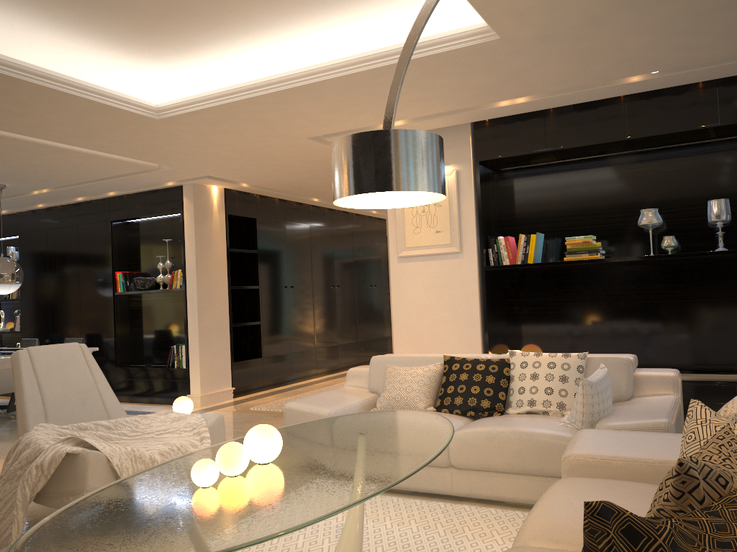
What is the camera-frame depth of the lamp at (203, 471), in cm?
210.7
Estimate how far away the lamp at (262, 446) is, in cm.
238.3
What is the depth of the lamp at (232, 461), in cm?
223.0
